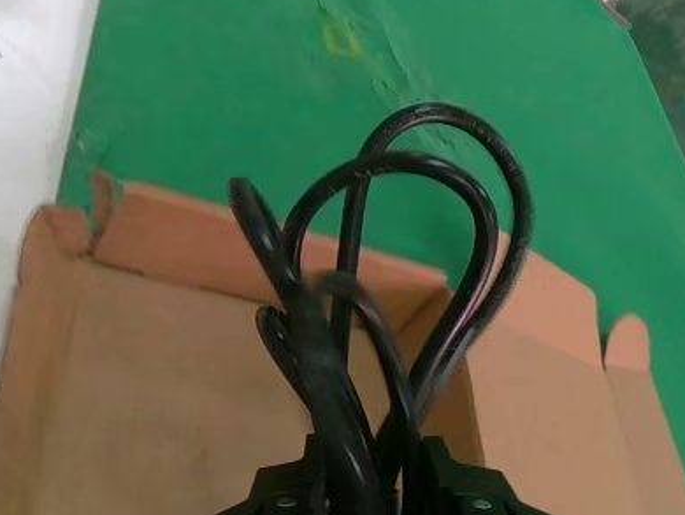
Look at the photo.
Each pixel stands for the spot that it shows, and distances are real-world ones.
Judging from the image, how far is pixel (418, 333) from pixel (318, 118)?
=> I'd say 6.5 in.
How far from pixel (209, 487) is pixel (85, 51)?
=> About 9.9 in apart.
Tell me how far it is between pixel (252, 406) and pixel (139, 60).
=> Roughly 8.5 in.
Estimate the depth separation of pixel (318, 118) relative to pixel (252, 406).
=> Roughly 4.9 in farther from the camera.
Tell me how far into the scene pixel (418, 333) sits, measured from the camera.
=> Depth: 14.8 in.
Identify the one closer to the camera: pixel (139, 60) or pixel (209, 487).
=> Pixel (209, 487).
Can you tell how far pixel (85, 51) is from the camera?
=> Looks like 15.3 in.
